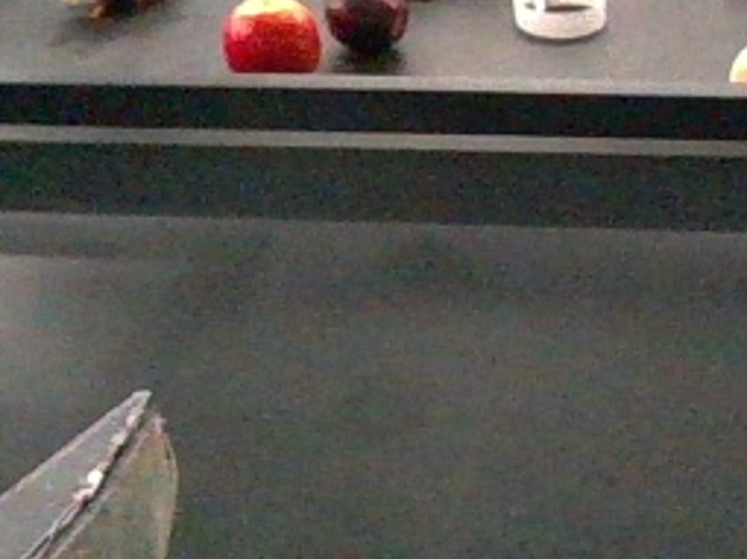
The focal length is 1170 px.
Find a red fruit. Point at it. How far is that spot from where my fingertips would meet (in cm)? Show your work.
Where the fingertips would meet: at (614, 421), depth ≈ 10.0 cm
Red fruit: at (270, 30), depth ≈ 110.5 cm
Ahead = object depth - fingertip depth = 110.5 - 10.0 = 100.5 cm
Right of the fingertips ≈ -24.6 cm
Down from the fingertips ≈ -14.5 cm
Straight-line distance = √(ahead² + right² + down²) = √(100.5² + (-24.6)² + (-14.5)²) = 104.5 cm
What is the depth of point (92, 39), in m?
1.223
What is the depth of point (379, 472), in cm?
69.8
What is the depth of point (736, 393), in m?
0.751
